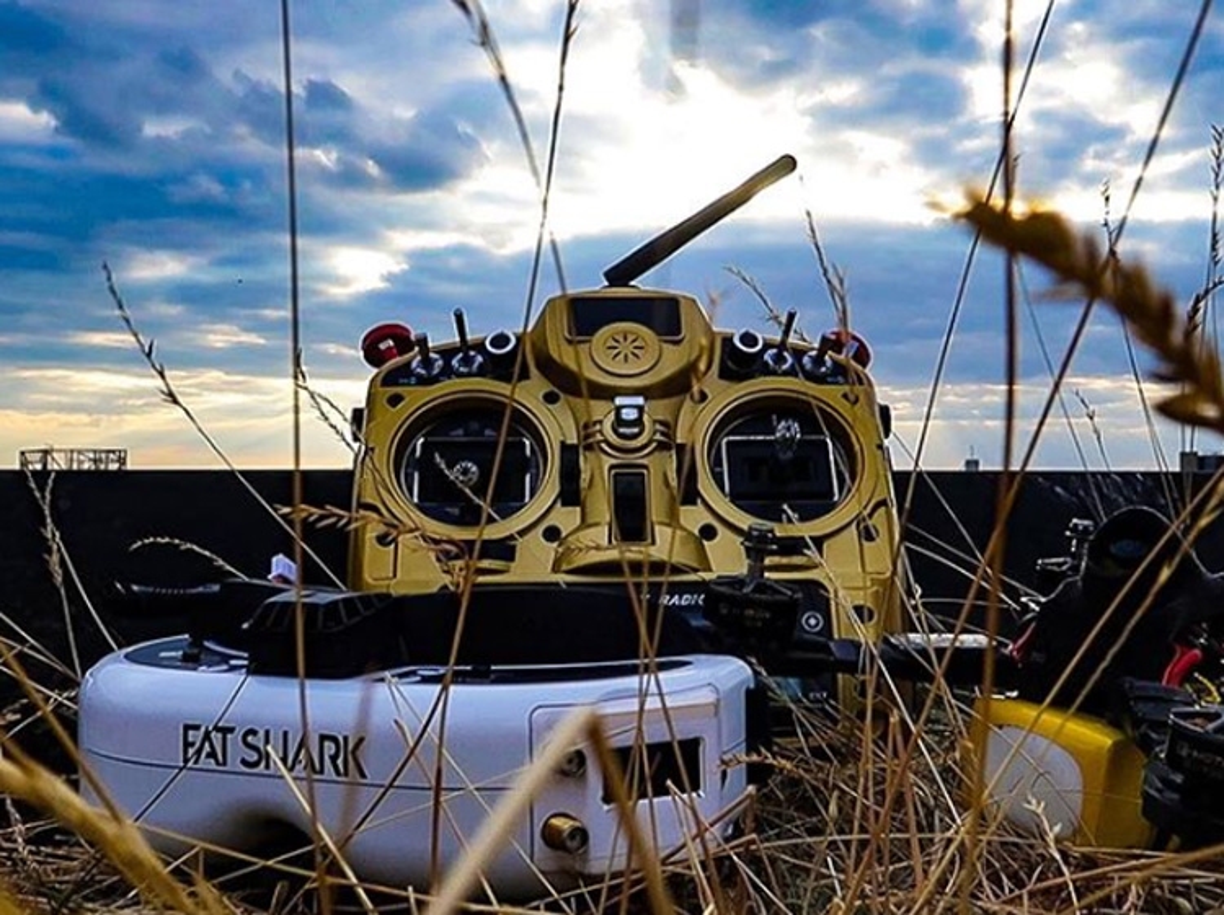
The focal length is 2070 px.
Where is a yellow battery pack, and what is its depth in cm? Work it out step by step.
Location: (1061, 773)
Edges: (976, 721), (1153, 829)
Size in pixels = sqrt((1153 - 976)^2 + (829 - 721)^2) = 207 px
Physical size: about 5.2 cm
Distance from the camera = focal length * physical size / size in pixels = 2070 * 5.2 / 207 = 52.0 cm
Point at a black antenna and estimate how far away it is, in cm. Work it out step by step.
Location: (696, 224)
Edges: (607, 282), (793, 159)
Size in pixels = sqrt((793 - 607)^2 + (282 - 159)^2) = 223 px
Physical size: about 8.7 cm
Distance from the camera = focal length * physical size / size in pixels = 2070 * 8.7 / 223 = 80.8 cm
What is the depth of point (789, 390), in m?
0.771
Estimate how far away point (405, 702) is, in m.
0.497
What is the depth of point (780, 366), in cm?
79.3
